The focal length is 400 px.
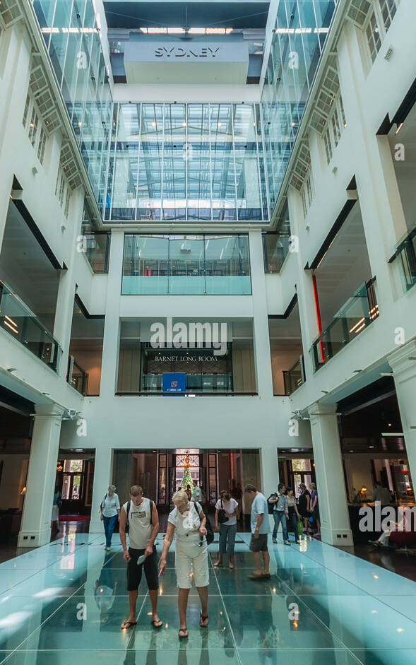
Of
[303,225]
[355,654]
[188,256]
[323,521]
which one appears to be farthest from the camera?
[188,256]

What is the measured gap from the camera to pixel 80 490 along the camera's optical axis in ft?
61.3

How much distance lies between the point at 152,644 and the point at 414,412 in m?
5.85

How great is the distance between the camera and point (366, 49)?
1109 centimetres

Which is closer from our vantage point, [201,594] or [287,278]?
[201,594]

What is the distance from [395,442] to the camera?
1651 cm

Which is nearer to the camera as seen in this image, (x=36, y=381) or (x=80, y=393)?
(x=36, y=381)

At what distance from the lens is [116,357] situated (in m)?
17.4

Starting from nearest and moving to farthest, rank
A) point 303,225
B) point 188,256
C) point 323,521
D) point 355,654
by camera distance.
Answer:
point 355,654, point 323,521, point 303,225, point 188,256

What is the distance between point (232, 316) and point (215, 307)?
0.88 metres

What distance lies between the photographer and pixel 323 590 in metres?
6.62

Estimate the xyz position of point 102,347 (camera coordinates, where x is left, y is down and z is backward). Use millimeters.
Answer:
(5642, 868, -21136)

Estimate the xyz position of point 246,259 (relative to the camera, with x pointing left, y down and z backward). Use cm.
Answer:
(-180, -340, -2000)

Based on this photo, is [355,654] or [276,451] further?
[276,451]

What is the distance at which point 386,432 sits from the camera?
1552cm

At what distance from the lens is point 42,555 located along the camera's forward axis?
31.5 ft

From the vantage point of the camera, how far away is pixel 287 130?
16622mm

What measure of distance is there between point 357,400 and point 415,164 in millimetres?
6178

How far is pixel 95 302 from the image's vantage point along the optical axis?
18.4 metres

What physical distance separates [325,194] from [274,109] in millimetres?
8067

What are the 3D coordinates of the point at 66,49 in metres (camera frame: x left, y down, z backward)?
(4.73, -9.24, -14.06)

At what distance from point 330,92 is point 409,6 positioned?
4.53 meters

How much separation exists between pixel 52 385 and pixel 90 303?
20.6ft
